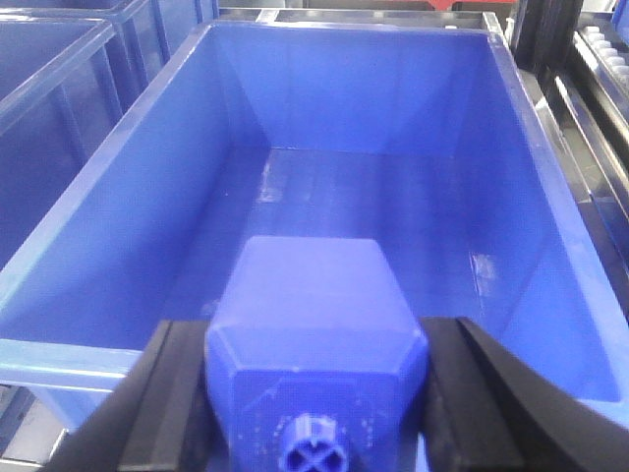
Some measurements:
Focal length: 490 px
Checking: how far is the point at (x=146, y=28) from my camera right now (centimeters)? 71.2 cm.
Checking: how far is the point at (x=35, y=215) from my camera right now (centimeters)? 50.0 cm.
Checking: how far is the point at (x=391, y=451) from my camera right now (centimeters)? 8.4 cm.
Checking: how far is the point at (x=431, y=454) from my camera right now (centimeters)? 8.3 cm.
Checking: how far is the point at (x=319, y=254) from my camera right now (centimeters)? 11.1 cm.
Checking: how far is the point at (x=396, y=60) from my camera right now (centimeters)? 59.8 cm.
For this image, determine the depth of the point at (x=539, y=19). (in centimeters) 86.0 cm.
